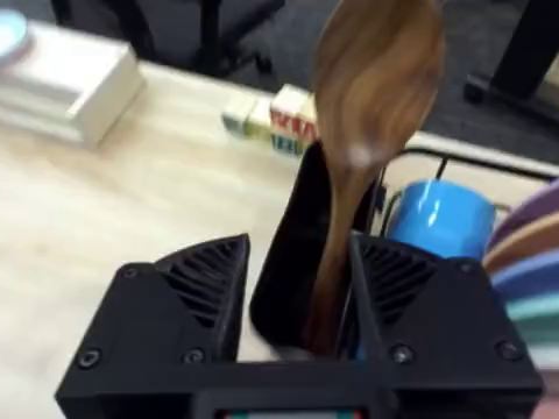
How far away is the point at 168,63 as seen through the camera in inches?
41.52

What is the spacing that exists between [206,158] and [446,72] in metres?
1.56

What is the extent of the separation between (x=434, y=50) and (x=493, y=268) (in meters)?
0.14

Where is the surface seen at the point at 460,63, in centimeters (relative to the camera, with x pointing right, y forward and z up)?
(75.5, 174.0, 61.0)

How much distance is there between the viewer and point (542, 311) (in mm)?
203

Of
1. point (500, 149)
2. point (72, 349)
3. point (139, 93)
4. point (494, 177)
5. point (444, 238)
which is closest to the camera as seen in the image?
point (444, 238)

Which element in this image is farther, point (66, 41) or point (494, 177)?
point (66, 41)

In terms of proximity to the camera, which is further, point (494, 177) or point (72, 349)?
point (494, 177)

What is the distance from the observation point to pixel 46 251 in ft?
1.34

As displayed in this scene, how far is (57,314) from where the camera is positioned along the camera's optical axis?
377mm

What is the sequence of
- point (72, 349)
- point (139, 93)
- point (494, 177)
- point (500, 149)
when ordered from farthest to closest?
1. point (500, 149)
2. point (139, 93)
3. point (494, 177)
4. point (72, 349)

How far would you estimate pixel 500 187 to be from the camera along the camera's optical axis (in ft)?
1.37

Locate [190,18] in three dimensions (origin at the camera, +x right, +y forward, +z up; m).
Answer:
(-0.235, 1.128, 0.508)

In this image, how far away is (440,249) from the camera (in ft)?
0.95

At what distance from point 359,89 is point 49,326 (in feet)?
1.07

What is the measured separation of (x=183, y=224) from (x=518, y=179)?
1.108 feet

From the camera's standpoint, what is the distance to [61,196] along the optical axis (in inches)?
17.33

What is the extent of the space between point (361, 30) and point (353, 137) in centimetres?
5.3

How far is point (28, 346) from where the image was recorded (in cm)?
36.5

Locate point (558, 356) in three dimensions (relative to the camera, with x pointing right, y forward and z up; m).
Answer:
(0.126, 0.189, -0.067)

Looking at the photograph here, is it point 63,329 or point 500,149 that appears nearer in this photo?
point 63,329

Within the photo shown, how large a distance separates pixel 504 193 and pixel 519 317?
0.781 feet

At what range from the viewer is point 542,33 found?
1.26 m
